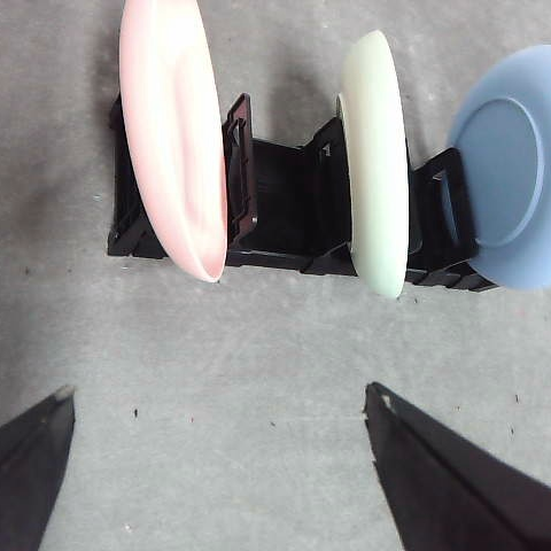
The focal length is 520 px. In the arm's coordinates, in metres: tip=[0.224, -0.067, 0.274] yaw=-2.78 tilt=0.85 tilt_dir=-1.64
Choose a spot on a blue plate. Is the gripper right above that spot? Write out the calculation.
Blue plate: at (514, 132)
Where the gripper would land: (58, 460)
Gap right in the picture ≈ 0.304 m
Gap up in the picture ≈ 0.242 m
Picture right, in the arm's axes = (cos(yaw), sin(yaw)) = (cos(-2.78), sin(-2.78)) = (-0.935, -0.354)
Picture up, in the arm's axes = (-sin(yaw), cos(yaw)) = (0.354, -0.935)
Move = gap right × picture right + gap up × picture up = 0.304 × (-0.935, -0.354) + 0.242 × (0.354, -0.935) = (-0.199, -0.334) m
Target = tip + move = (0.224, -0.067) + (-0.199, -0.334) = (0.025, -0.401) m
Length of the move = √((-0.199)² + (-0.334)²) = 0.389 m
Lined up (within 0.02 m)? 0.389 ≥ 0.02, so no
